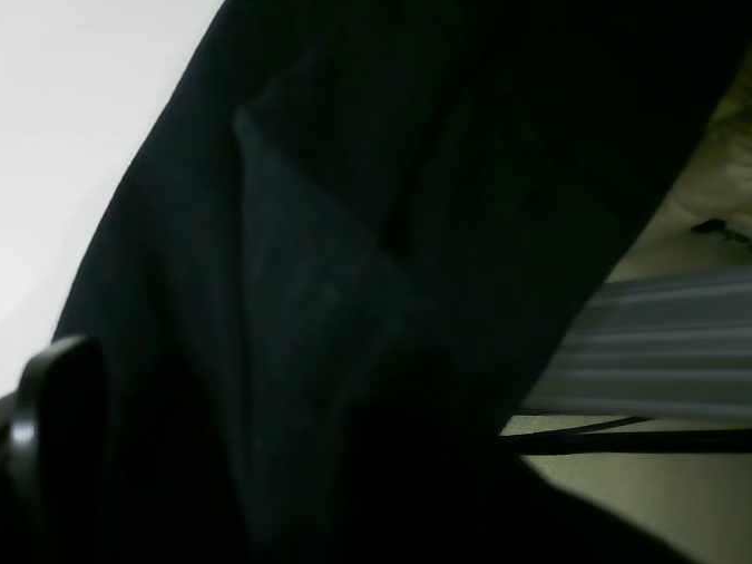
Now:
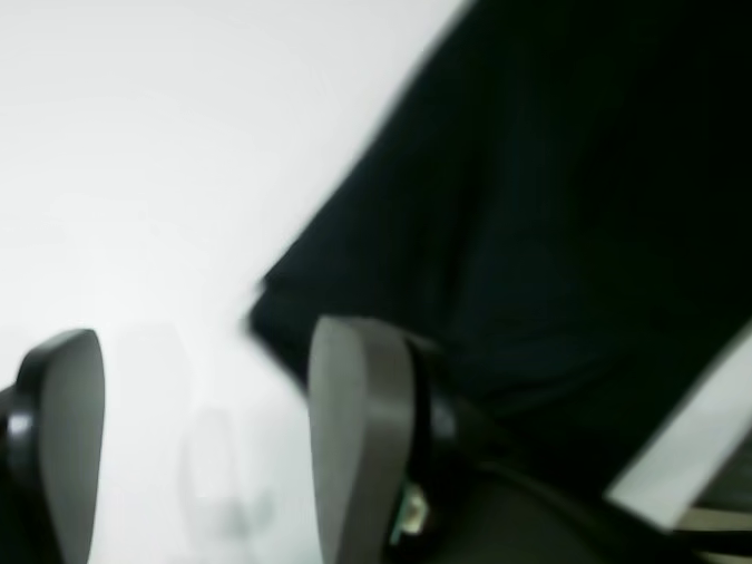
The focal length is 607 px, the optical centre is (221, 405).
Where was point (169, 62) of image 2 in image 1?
out of view
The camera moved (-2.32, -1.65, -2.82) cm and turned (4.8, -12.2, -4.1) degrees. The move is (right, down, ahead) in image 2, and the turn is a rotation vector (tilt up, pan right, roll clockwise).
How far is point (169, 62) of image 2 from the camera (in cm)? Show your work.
Same point in image 1: out of view, so can't triangulate
Estimated depth ≈ 24.4 cm
